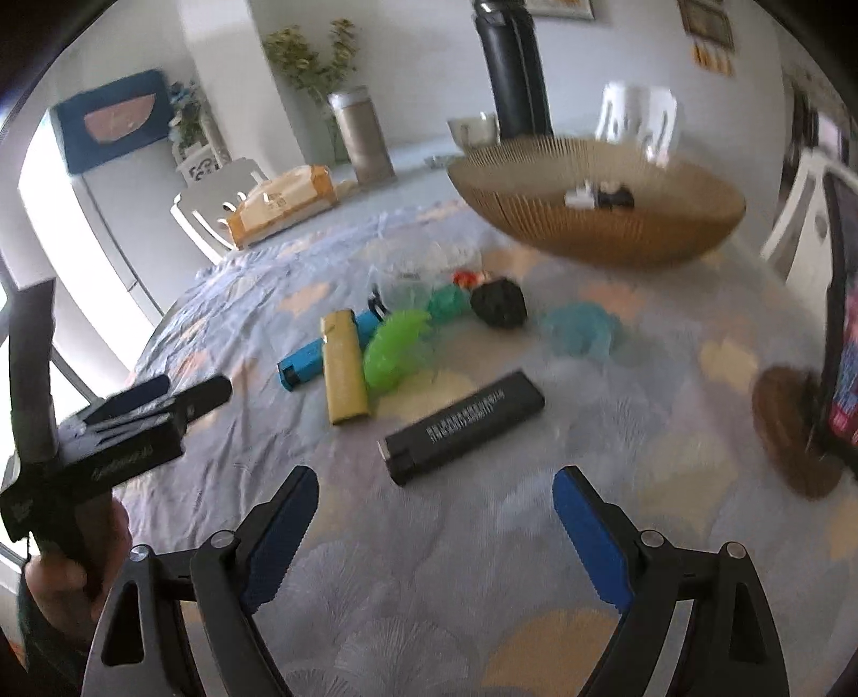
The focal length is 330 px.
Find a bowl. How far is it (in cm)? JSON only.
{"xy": [475, 132], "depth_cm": 50.2}
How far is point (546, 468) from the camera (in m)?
0.137
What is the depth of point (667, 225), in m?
0.131
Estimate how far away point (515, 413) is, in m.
0.150
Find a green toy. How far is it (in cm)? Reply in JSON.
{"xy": [391, 356], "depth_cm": 17.5}
